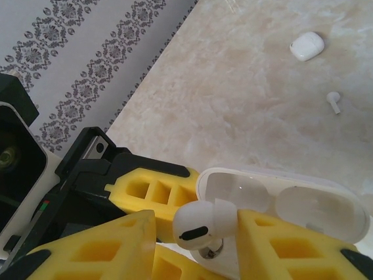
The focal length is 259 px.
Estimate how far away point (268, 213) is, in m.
0.095
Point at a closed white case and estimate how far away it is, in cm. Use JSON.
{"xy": [307, 45], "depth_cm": 40.0}
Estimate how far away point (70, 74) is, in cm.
58.7
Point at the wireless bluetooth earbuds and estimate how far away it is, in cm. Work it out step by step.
Position in the image: (204, 224)
Opposite edges: (172, 226), (236, 223)
Size in pixels = √((236 - 172)² + (226 - 223)²) = 64 px
Actual size ≈ 2.1 cm
Depth = focal length · actual size / size in pixels = 259 · 2.1 / 64 = 8.5 cm
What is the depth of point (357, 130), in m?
0.323
